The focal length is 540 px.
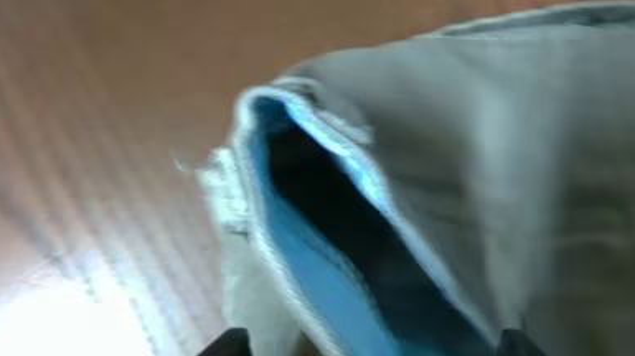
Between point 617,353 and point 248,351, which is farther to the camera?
point 617,353

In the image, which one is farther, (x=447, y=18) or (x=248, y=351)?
(x=447, y=18)

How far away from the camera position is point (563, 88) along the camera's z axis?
0.21 m

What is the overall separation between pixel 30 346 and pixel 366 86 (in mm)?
158

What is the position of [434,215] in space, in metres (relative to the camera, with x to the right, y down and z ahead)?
(0.045, 0.014, 0.199)

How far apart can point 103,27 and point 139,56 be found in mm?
19

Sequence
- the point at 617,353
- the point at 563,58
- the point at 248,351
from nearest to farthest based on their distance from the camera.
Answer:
the point at 248,351 < the point at 617,353 < the point at 563,58

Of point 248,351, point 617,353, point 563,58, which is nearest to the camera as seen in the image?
point 248,351

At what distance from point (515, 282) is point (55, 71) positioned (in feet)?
0.65

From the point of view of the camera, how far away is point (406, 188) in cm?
20.0

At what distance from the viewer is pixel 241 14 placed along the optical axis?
227 mm

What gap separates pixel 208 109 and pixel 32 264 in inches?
3.43

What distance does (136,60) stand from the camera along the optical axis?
224 millimetres

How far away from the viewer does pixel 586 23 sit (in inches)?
8.64

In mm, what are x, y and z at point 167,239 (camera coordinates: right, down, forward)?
(-57, 24, 213)

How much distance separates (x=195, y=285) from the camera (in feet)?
0.69

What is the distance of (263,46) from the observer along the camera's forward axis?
22.5 cm

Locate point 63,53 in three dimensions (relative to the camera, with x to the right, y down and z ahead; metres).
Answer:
(-0.100, -0.050, 0.224)

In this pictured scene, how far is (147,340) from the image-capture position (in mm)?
207

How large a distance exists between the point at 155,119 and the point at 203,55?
0.03m

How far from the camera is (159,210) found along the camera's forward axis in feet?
0.70

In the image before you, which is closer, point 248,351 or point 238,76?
point 248,351

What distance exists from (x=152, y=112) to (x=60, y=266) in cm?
6.7
